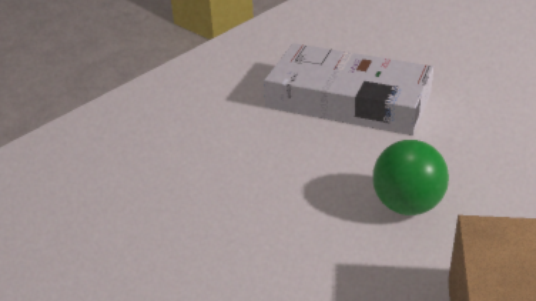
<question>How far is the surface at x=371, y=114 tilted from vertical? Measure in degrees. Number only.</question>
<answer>0</answer>
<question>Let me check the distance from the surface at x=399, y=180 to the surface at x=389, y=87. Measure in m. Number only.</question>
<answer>0.15</answer>
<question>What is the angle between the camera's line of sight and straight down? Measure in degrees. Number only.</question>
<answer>53</answer>
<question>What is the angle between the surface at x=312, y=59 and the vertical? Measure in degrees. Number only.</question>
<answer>90</answer>
